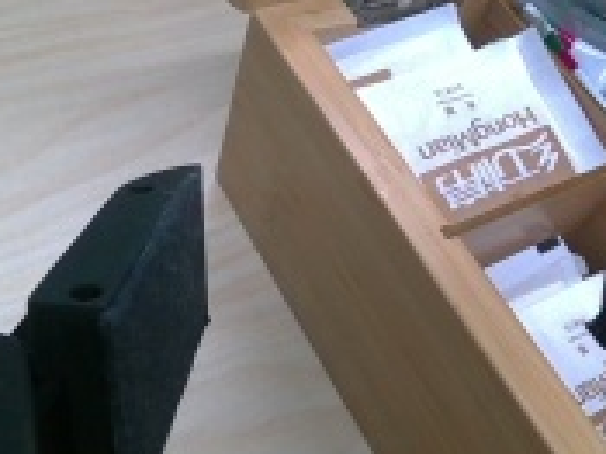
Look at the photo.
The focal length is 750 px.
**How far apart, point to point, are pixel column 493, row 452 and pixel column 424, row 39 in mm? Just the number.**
116

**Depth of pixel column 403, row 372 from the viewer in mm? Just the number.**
186

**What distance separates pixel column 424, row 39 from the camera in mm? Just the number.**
215

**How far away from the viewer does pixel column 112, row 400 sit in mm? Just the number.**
74

